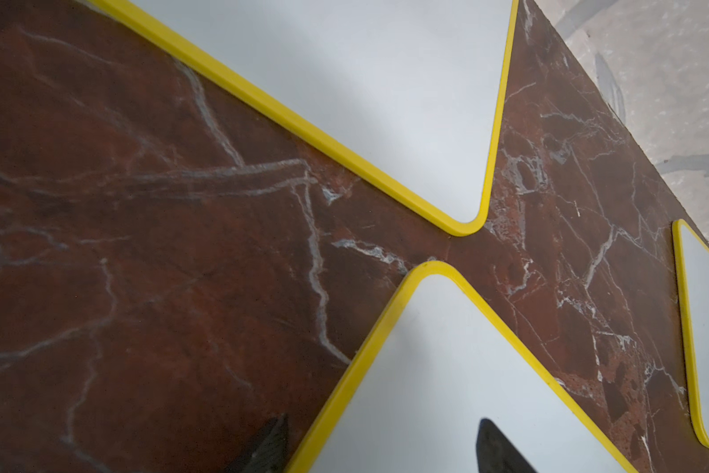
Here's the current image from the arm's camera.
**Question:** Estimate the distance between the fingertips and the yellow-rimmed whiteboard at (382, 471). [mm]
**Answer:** It measures 25 millimetres.

